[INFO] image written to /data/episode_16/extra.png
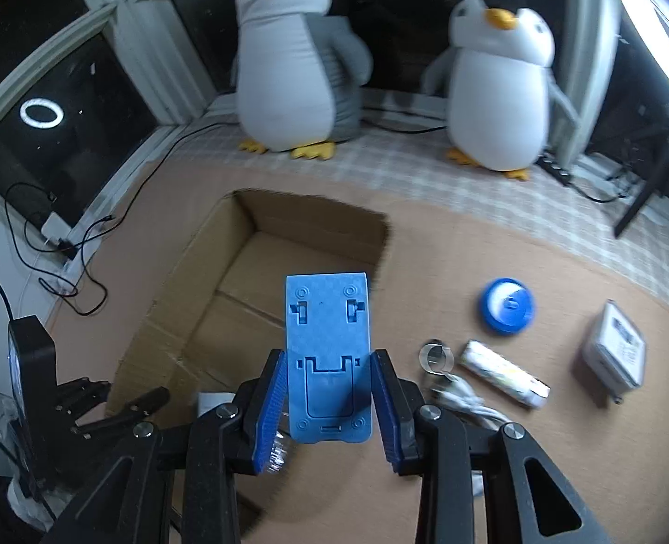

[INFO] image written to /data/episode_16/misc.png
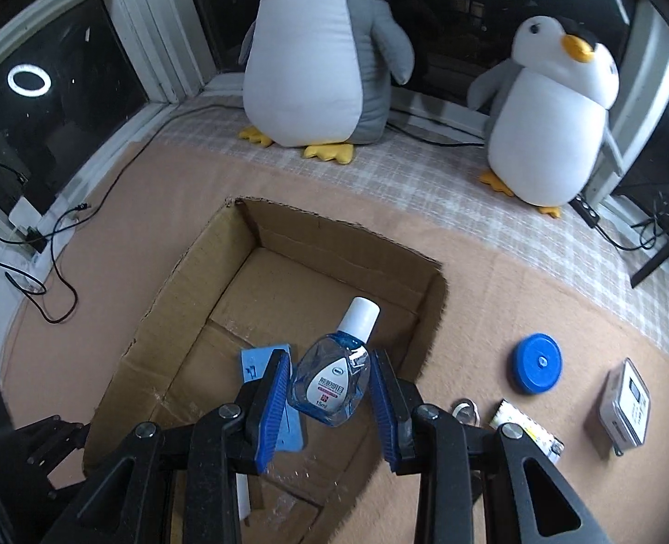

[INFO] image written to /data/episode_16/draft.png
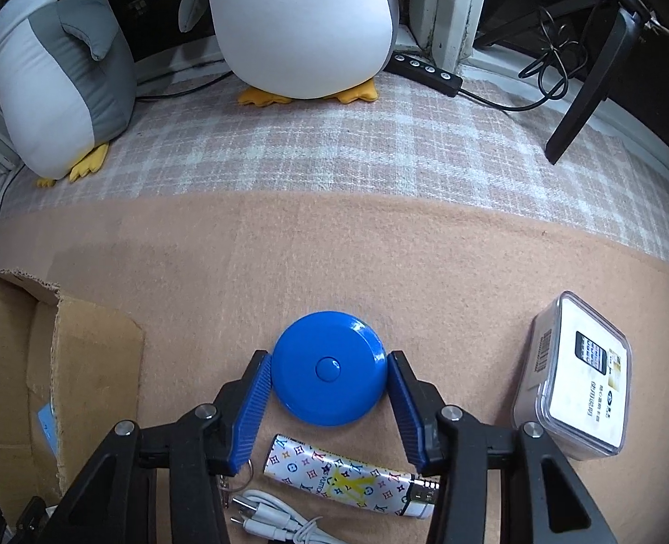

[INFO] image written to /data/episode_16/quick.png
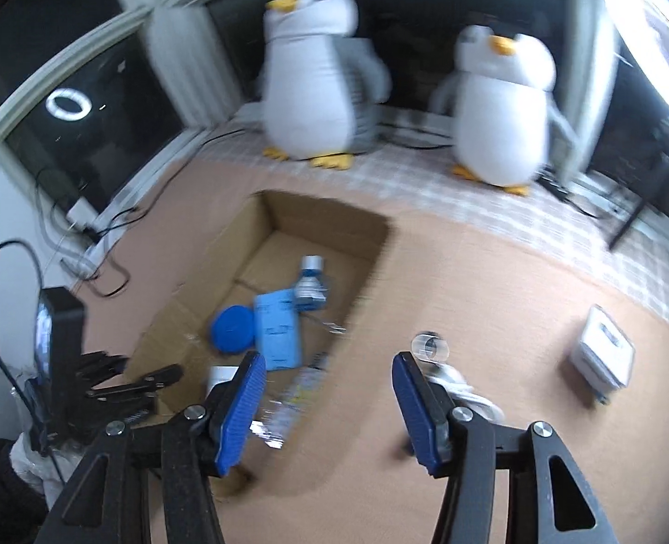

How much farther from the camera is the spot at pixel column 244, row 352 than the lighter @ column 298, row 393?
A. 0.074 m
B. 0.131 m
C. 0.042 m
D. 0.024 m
C.
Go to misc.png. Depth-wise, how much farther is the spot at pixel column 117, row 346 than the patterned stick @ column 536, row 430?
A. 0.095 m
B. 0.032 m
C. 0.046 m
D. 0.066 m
D.
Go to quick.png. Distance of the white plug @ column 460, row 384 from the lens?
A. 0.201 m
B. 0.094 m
A.
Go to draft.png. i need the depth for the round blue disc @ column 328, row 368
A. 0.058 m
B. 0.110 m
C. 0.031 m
B.
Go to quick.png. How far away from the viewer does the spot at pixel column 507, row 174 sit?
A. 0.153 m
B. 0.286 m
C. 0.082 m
B.
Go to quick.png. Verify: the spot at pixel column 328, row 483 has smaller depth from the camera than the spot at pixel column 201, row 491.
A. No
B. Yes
A.
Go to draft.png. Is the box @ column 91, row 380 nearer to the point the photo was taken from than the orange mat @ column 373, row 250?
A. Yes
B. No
A.
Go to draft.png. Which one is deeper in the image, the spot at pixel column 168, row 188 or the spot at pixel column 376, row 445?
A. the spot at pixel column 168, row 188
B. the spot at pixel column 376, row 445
A.
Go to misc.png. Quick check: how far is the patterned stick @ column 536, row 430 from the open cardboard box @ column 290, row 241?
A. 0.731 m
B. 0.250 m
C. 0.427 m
B.
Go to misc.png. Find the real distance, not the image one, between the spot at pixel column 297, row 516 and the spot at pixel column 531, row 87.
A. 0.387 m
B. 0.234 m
A.
